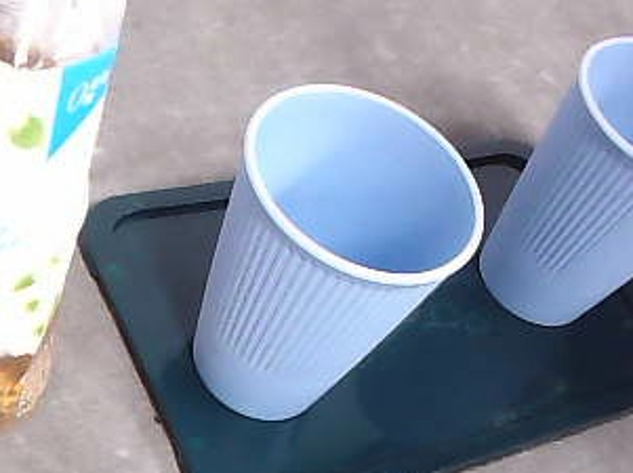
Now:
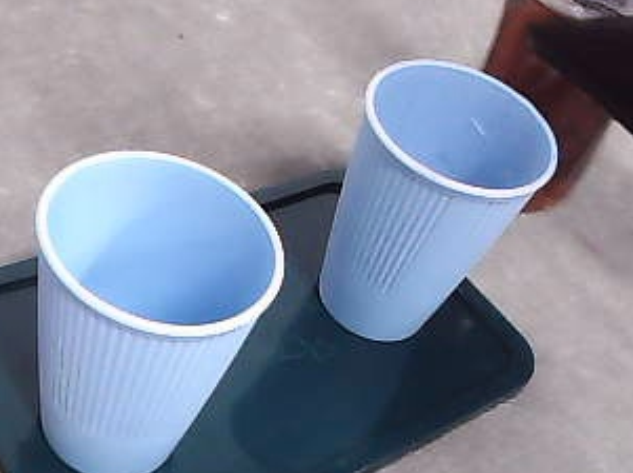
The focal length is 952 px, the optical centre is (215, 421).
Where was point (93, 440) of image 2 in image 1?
[248, 373]
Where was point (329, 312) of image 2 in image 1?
[486, 286]
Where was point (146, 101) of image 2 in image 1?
[328, 43]
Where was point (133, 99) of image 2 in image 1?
[315, 39]
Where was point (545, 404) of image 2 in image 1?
out of view
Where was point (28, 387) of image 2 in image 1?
[183, 312]
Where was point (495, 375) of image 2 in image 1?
out of view
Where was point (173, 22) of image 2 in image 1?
out of view
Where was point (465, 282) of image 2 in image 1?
out of view
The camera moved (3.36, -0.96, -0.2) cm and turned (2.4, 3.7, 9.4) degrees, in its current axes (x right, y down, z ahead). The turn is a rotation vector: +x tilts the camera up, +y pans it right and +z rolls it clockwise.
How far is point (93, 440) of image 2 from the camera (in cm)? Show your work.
Match in image 1: (248, 373)
Lens distortion: small
Corrected for the turn = (248, 373) rotated by (-2.4, -3.7, -9.4) degrees = (182, 413)
Parallax in x = 182 - 93 = 89 px
Pixels from centre = 182 - 215 = -33 px
Depth = (focal length · move right - pixels from centre · move ahead) / parallax = (952 · 3.36 - (-33) · (-0.2)) / 89 = (3198.72 - 6.6) / 89 = 3192.12 / 89 = 35.9 cm
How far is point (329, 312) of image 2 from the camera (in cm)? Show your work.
Match in image 1: (486, 286)
Lens distortion: small
Corrected for the turn = (486, 286) rotated by (-2.4, -3.7, -9.4) degrees = (398, 292)
Parallax in x = 398 - 329 = 69 px
Pixels from centre = 398 - 215 = 183 px
Depth = (focal length · move right - pixels from centre · move ahead) / parallax = (952 · 3.36 - 183 · (-0.2)) / 69 = (3198.72 - (-36.6)) / 69 = 3235.32 / 69 = 46.9 cm
